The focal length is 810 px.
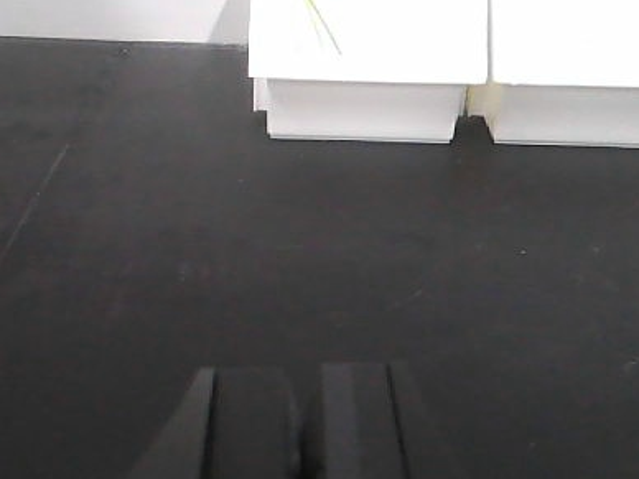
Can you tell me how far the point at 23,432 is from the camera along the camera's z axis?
324mm

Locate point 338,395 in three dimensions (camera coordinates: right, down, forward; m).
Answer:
(0.002, 0.020, 0.104)

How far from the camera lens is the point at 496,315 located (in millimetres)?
406

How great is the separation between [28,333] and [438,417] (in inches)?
7.50

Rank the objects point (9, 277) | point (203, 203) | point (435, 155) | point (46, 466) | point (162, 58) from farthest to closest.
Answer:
point (162, 58)
point (435, 155)
point (203, 203)
point (9, 277)
point (46, 466)

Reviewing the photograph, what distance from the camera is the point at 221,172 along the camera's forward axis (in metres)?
0.522

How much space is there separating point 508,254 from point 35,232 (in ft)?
0.866

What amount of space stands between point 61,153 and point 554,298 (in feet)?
1.072

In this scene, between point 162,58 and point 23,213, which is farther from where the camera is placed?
point 162,58

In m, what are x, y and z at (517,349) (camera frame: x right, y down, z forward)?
(0.093, 0.051, 0.384)

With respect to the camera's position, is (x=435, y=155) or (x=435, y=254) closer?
(x=435, y=254)

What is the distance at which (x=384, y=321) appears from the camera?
1.298 ft

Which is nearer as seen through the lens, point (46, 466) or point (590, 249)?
point (46, 466)

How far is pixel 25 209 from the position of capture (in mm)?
474

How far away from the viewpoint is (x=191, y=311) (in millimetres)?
396

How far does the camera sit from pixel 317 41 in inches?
23.63

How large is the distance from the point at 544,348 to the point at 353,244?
0.396 feet

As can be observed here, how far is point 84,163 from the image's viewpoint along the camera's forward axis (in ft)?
1.722

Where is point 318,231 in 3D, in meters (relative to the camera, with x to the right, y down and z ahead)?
(0.000, -0.005, 0.464)

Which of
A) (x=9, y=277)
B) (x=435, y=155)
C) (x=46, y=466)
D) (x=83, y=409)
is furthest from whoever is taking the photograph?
(x=435, y=155)

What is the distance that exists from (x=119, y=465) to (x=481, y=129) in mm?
382

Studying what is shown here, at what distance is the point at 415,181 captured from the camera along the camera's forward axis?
521 mm

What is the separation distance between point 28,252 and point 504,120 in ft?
1.067
